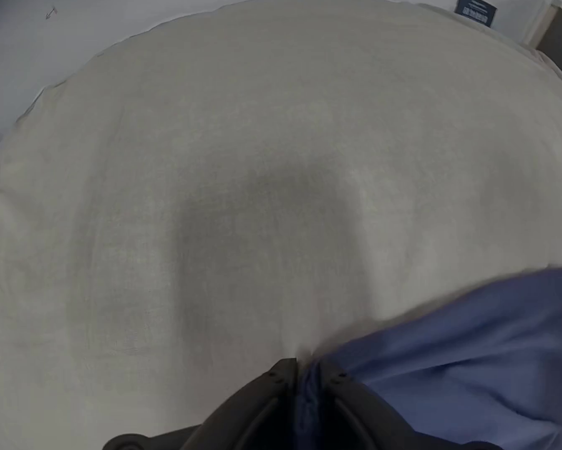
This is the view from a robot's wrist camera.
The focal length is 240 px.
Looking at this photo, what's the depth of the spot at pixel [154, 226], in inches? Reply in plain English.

The estimated depth of the spot at pixel [154, 226] from the camera is 5.6 in.

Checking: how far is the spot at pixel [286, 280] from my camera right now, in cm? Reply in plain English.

From where the picture was taken, the spot at pixel [286, 280] is about 11.9 cm away.

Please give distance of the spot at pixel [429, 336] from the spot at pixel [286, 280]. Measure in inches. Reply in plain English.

The distance from the spot at pixel [429, 336] to the spot at pixel [286, 280] is 3.3 in.

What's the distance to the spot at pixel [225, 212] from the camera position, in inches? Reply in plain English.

Seen from the camera, the spot at pixel [225, 212] lies at a depth of 5.5 in.

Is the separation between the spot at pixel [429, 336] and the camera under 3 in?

no

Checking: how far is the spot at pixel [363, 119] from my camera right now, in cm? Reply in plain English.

Measured from the camera, the spot at pixel [363, 119] is 16.2 cm away.

